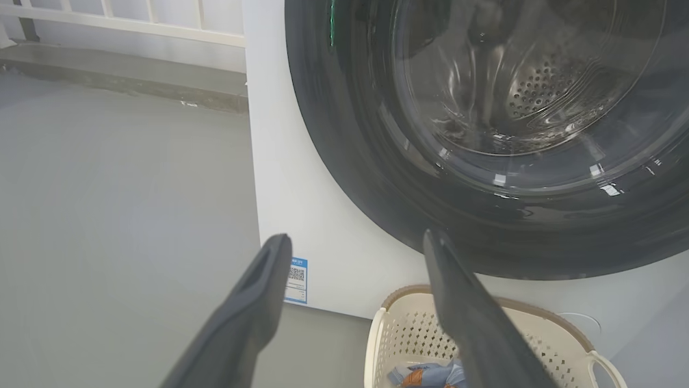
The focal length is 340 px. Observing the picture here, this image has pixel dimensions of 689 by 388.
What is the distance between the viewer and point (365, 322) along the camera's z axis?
59.0 cm

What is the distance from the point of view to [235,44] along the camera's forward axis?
131.8cm

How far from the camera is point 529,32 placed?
329mm

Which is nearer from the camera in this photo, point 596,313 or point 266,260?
point 266,260

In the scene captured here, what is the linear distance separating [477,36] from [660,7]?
0.163m

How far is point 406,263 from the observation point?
477 millimetres

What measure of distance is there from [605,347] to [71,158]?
1.325 meters

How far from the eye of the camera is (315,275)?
53.3 cm

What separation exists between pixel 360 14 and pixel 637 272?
46.9cm

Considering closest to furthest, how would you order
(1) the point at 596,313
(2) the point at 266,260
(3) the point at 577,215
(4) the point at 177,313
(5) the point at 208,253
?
(2) the point at 266,260 < (3) the point at 577,215 < (1) the point at 596,313 < (4) the point at 177,313 < (5) the point at 208,253

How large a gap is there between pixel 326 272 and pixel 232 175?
21.73 inches

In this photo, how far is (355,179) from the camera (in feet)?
1.274

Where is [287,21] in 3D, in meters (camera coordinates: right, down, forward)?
(-0.052, -0.159, 0.318)

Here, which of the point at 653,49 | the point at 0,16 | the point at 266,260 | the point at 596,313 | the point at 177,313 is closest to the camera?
the point at 266,260

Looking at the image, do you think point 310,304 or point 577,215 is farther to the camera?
point 310,304

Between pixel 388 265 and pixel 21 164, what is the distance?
1.051 meters

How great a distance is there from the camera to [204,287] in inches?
25.14

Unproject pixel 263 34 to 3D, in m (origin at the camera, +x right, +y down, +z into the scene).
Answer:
(-0.082, -0.163, 0.353)

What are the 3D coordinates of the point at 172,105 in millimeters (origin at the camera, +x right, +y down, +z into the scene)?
(-660, -341, 1348)

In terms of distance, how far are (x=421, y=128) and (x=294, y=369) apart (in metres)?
0.407

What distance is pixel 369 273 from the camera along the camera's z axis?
1.656 feet

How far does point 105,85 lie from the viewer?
1.403 m
